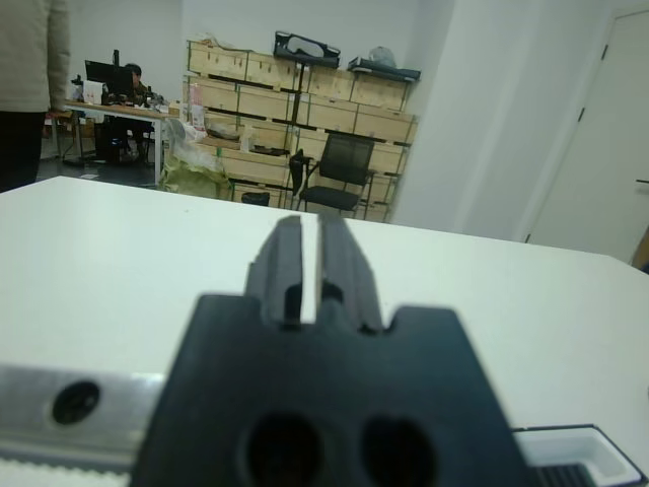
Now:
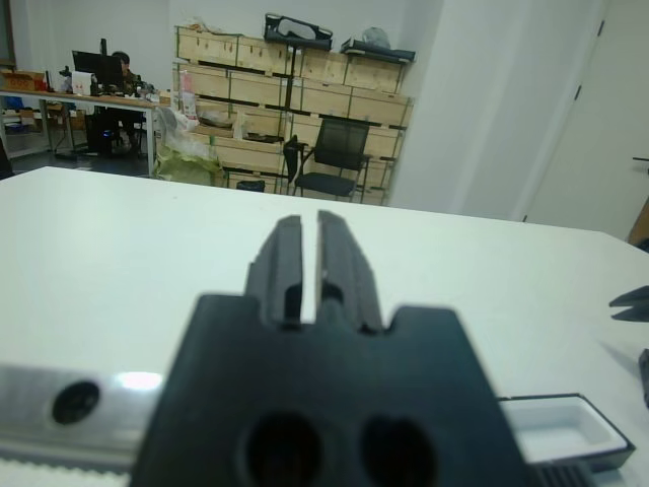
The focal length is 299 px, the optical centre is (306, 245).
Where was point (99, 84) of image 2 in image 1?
[110, 94]
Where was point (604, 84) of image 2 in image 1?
[608, 107]
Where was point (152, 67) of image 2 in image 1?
[163, 78]
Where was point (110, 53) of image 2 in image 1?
[122, 64]
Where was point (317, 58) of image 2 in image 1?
[325, 75]
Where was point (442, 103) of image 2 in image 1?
[447, 122]
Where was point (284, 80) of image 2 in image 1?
[291, 95]
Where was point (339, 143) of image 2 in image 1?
[344, 158]
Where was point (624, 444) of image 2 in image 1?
[638, 477]
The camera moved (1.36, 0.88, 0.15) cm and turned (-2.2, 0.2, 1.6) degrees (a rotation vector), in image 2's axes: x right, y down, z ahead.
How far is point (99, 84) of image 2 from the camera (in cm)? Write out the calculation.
Same point in image 1: (110, 94)
Lens distortion: small
With the camera's turn undone = (110, 94) rotated by (2.2, -0.2, -1.6) degrees = (100, 85)
Parallax in x = 100 - 99 = 1 px, too small to triangulate
Depth ~ 286.3 cm
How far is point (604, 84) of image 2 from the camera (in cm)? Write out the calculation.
Same point in image 1: (608, 107)
Lens distortion: too large to triangulate
Depth ~ 202.0 cm
